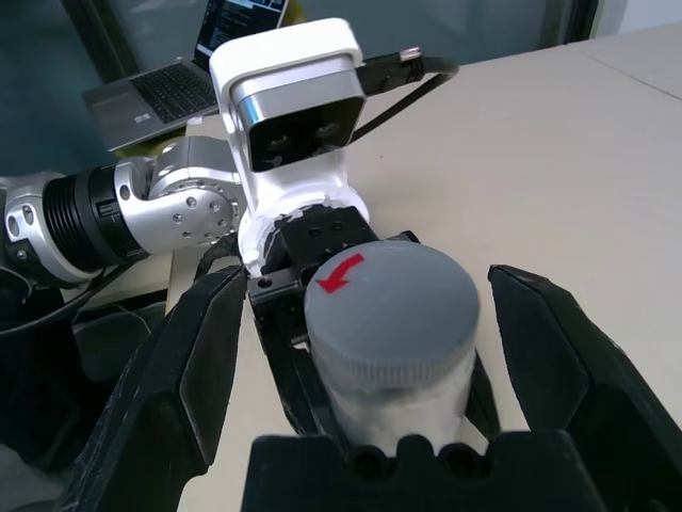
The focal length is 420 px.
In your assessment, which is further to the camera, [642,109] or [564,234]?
[642,109]

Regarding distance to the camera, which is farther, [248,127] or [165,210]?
[165,210]

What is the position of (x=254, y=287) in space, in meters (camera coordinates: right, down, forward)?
(-0.034, 0.013, 0.179)

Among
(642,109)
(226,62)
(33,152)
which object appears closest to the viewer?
(226,62)

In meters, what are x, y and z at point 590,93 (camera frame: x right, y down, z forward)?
(0.359, -0.228, 0.583)

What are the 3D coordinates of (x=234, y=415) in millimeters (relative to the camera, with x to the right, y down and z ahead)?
(-69, 111, 291)

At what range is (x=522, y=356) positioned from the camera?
10.3 centimetres

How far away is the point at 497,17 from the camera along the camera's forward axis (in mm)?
1251

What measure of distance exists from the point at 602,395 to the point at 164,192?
244 millimetres

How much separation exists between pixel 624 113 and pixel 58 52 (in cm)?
122.6

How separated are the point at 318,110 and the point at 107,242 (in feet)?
0.571

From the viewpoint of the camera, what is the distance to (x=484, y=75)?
68.2 cm

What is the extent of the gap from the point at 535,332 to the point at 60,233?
0.852 feet

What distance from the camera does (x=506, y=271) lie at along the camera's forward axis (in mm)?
116

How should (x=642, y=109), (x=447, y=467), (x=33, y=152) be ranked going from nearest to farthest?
(x=447, y=467), (x=642, y=109), (x=33, y=152)

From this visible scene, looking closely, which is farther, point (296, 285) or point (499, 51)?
point (499, 51)

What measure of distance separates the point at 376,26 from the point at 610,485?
4.148 ft

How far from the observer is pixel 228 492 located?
0.830 feet

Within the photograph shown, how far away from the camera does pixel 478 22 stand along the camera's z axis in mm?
1242

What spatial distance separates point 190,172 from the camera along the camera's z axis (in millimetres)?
252

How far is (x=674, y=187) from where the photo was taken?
0.407 m

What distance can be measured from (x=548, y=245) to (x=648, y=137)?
240 mm

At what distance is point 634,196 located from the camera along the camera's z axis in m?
0.404
